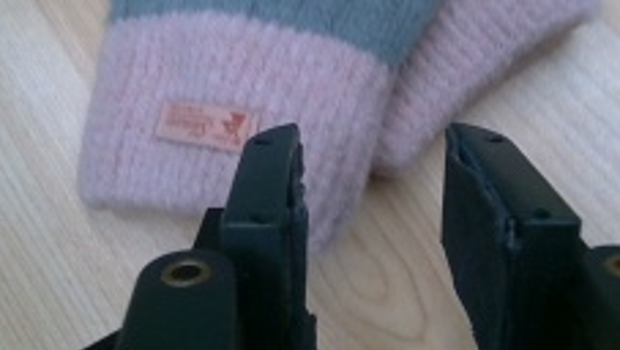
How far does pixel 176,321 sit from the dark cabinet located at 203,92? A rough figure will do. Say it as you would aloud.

Not in the image.

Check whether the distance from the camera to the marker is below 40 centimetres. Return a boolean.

Not in view.

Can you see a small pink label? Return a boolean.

True

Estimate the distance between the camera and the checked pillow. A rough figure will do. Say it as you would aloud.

Can't see any checked pillow.

